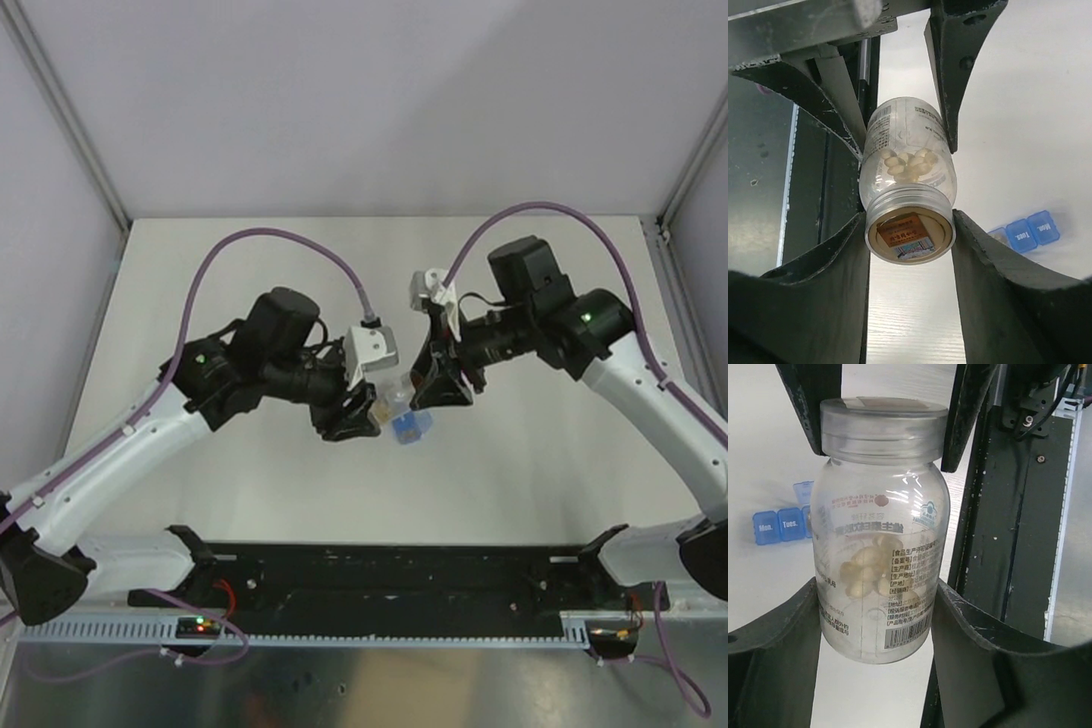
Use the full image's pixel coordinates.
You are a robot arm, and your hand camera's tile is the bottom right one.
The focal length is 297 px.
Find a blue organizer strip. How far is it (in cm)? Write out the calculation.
Position in the image: (782, 525)
Endpoints: (789, 508), (793, 540)
Size in pixels = √((793 − 789)² + (540 − 508)²) = 32 px
Physical size ≈ 3.8 cm
Depth = focal length × physical size / size in pixels = 297 × 3.8 / 32 = 35.3 cm
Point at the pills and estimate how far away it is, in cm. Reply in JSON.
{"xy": [865, 569], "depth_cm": 10.0}
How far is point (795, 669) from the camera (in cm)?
9.4
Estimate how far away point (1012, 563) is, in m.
0.392
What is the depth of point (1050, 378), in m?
0.390
